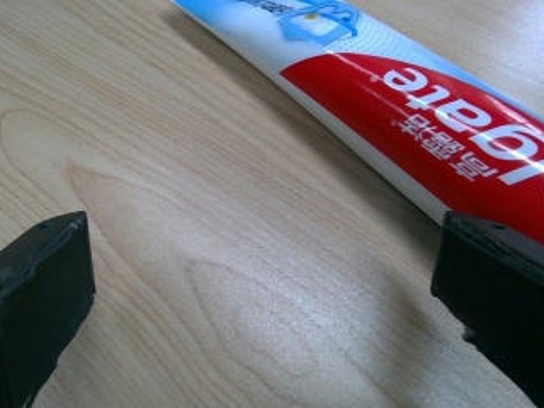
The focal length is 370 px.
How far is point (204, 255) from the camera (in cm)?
11.5
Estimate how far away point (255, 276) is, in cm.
11.1
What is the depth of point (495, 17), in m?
0.169
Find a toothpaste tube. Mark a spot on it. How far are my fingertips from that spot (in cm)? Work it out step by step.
Where the fingertips would meet: pixel (258, 225), depth ≈ 11.2 cm
Toothpaste tube: pixel (420, 94), depth ≈ 10.3 cm
Ahead = object depth - fingertip depth = 10.3 - 11.2 = -0.9 cm
Right of the fingertips ≈ 4.5 cm
Down from the fingertips ≈ -3.7 cm
Straight-line distance = √(ahead² + right² + down²) = √((-0.9)² + 4.5² + (-3.7)²) = 5.9 cm
